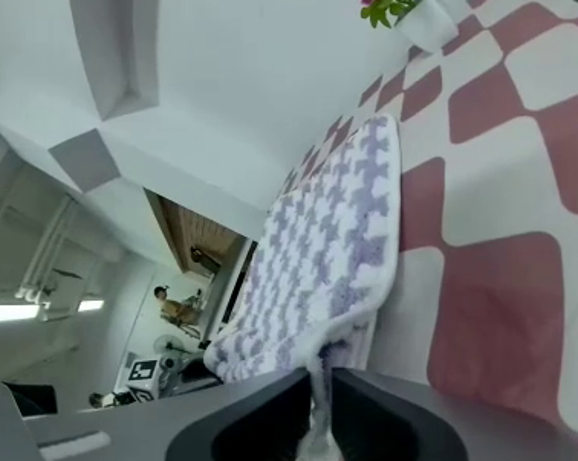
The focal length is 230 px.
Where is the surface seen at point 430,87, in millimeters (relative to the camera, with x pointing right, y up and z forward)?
(161, 175, 225)

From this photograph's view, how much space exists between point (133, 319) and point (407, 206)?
6.170 m

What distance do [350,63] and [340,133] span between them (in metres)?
0.183

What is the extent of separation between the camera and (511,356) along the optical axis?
6.4 cm

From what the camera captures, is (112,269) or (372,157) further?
(112,269)

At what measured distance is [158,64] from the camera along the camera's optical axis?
631mm

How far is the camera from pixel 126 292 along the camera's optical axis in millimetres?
4768

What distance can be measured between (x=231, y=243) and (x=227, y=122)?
157.4cm

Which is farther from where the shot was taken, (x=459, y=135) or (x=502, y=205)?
(x=459, y=135)

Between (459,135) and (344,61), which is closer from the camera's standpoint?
(459,135)

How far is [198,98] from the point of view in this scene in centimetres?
72.5

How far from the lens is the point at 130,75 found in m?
0.693

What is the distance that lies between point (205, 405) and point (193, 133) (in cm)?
95.5

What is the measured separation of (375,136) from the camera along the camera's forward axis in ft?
0.837

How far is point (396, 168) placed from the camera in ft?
0.676

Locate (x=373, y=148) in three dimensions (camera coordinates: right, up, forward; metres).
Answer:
(0.094, 0.095, 0.247)

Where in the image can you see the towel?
[326,254]

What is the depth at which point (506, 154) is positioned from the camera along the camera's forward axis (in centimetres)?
10.7
